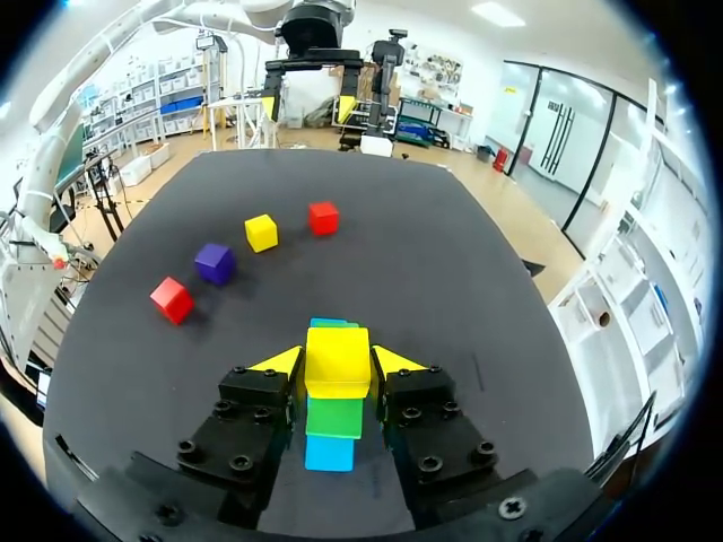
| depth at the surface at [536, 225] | 7.3 feet |
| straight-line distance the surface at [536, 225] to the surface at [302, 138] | 11.0 feet |
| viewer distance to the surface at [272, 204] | 1.1 feet |
